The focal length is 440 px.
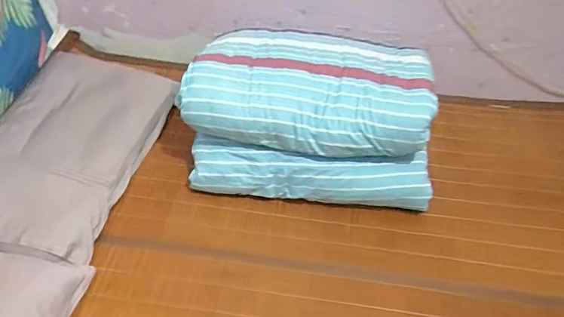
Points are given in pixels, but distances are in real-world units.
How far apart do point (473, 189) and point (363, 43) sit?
1.786 feet

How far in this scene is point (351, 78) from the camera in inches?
43.47

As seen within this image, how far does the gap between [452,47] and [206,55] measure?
33.35 inches

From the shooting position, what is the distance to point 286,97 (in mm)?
1058

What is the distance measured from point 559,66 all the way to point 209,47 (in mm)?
1184

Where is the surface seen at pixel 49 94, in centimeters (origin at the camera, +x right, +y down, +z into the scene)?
(-68.6, -18.8, 129.0)

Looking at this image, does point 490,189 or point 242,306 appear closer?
point 242,306

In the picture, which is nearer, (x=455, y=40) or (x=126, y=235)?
(x=126, y=235)

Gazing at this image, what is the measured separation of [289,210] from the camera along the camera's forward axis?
1186mm

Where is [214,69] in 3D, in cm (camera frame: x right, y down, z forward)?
(-16.9, -22.4, 109.6)

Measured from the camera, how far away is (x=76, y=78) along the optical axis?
1.330 metres

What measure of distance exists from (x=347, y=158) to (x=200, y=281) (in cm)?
46.8

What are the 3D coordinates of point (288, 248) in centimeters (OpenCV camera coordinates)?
(1.6, 23.1, 112.1)

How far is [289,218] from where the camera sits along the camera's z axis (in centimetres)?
116.9

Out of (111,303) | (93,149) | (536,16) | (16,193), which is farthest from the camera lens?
(536,16)

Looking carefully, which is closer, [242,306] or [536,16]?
[242,306]

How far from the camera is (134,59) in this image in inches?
62.27

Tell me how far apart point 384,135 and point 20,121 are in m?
0.994

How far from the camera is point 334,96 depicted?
106.7 cm

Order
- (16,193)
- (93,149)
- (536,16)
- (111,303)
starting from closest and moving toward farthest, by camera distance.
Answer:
(111,303)
(16,193)
(93,149)
(536,16)

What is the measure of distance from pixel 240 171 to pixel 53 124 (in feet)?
1.849

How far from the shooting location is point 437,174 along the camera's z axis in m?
1.399

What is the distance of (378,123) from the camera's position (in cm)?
103.1
